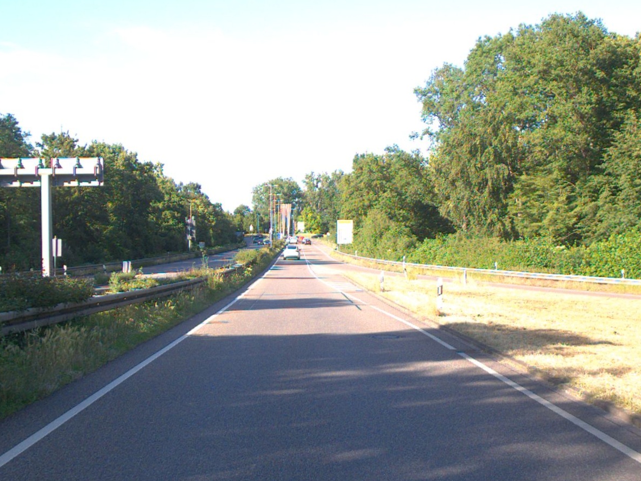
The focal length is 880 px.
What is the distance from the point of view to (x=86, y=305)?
626 inches

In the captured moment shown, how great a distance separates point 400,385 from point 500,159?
6683cm

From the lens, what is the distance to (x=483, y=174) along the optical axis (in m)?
73.7

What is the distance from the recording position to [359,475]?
6.28 meters

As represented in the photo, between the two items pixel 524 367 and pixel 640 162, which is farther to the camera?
pixel 640 162

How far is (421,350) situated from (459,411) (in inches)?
243

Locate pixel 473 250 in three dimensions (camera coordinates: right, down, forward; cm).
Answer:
(1171, 71, 6725)

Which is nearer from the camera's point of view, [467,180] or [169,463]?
[169,463]

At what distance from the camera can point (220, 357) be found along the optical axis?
45.4 feet

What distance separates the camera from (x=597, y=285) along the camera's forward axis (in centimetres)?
5085

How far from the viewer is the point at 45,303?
12.8 m

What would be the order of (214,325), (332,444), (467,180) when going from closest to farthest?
(332,444) < (214,325) < (467,180)

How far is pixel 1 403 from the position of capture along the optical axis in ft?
29.2

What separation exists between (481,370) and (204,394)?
437cm

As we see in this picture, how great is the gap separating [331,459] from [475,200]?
69.5 meters

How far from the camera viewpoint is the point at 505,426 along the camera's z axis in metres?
8.23

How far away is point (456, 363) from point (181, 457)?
713 centimetres

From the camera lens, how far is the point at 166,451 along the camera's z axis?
7091 mm

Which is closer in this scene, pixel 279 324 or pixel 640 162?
pixel 279 324

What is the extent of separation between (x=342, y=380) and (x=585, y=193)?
68521 millimetres

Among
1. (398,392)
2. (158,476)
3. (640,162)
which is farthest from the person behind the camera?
(640,162)

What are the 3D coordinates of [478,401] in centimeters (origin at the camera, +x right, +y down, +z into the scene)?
(174, 168, 960)

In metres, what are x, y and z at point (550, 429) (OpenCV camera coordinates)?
(2.14, 1.68, 8.14)
